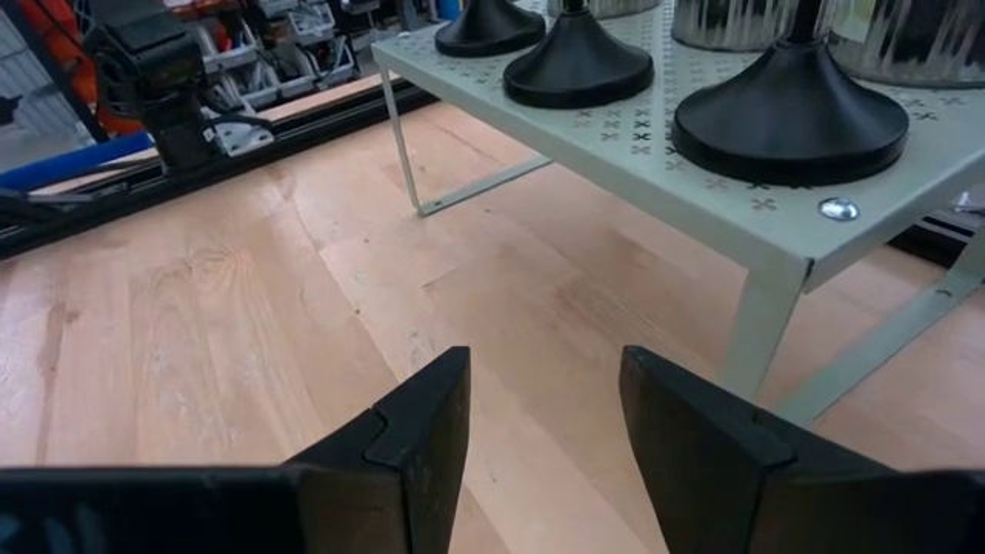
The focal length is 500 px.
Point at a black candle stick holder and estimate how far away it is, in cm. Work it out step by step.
Pixel: (788, 125)
Edge pixels: (745, 70), (839, 182)
Size in the image = √((839 - 745)² + (182 - 70)²) = 146 px
Physical size ≈ 4.5 cm
Depth = focal length · physical size / size in the image = 500 · 4.5 / 146 = 15.4 cm
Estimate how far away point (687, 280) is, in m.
0.316
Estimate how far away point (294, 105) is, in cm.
63.8
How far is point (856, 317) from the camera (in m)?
0.276
